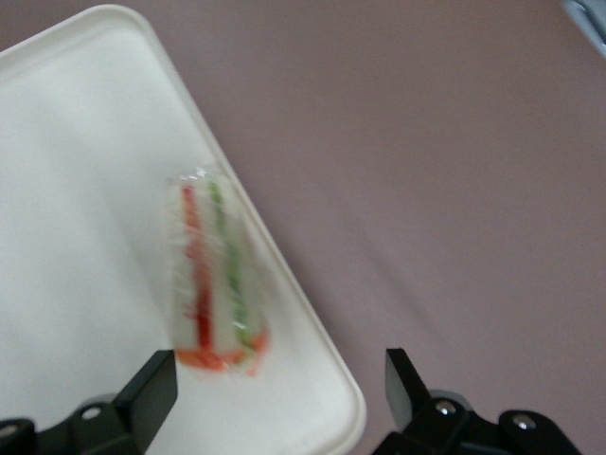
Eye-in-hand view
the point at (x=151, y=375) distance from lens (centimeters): 11.7
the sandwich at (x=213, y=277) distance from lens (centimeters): 24.6
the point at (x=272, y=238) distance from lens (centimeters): 28.7
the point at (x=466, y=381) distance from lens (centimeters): 28.7
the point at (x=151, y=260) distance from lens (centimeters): 28.0
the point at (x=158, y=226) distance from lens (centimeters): 28.3
